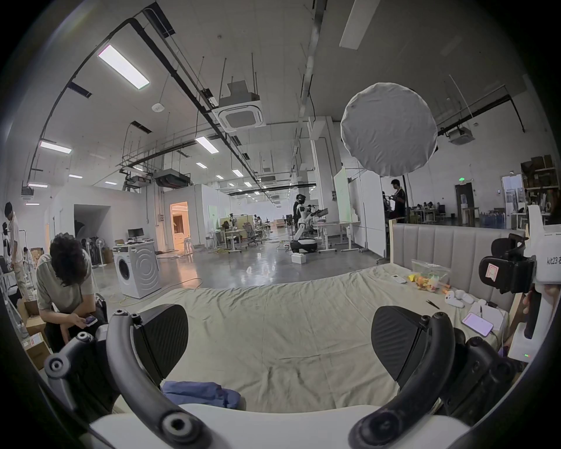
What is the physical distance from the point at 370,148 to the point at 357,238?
3357 millimetres

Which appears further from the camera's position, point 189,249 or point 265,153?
point 265,153

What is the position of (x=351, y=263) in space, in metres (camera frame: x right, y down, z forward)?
(1.333, 0.726, 2.906)

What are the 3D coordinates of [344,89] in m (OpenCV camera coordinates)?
(2.098, -4.496, 4.065)

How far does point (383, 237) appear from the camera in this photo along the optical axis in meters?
2.700

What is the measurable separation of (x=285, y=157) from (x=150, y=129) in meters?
6.583

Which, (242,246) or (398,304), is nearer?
(398,304)

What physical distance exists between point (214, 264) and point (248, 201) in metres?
4.414

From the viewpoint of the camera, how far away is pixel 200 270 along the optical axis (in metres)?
3.594

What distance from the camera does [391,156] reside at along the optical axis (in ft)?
3.731

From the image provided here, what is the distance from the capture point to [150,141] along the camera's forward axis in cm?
525.5

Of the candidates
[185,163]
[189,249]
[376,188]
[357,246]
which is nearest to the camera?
[376,188]

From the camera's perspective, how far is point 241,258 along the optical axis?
4.645 m

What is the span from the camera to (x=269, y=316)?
0.781 m

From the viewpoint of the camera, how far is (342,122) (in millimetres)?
1148

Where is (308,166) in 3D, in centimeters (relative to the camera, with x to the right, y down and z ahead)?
(130.7, -280.5, 760.2)

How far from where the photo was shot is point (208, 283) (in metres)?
2.692

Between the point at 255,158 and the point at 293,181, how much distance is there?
243.8 centimetres

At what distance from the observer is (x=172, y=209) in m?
6.821

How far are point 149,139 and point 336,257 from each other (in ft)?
27.501

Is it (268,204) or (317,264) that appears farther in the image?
(268,204)

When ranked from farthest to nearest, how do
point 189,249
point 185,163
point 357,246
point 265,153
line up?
point 265,153
point 185,163
point 189,249
point 357,246

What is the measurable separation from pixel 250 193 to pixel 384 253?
259.04 inches
